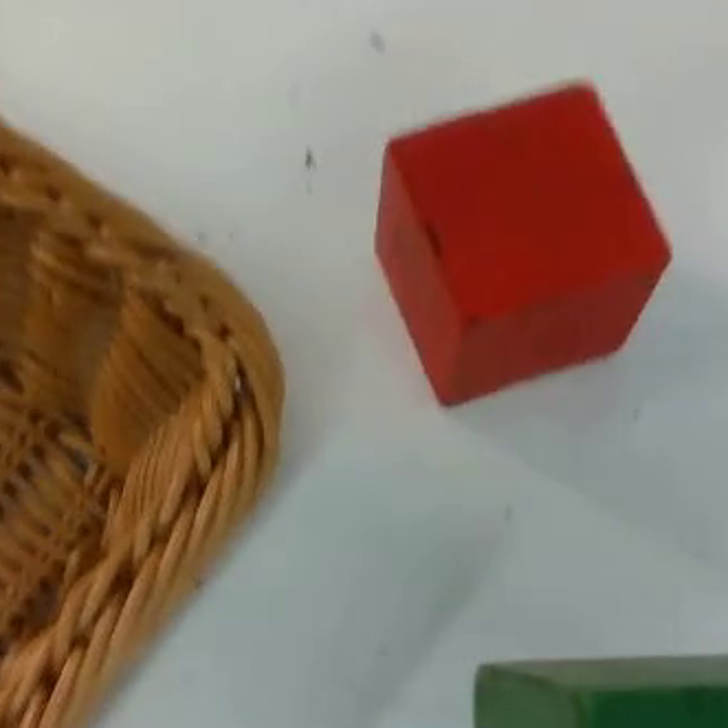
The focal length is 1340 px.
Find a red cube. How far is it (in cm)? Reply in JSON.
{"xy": [520, 240], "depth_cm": 28.9}
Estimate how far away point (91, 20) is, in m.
0.362
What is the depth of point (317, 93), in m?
0.357
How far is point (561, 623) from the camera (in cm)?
31.5
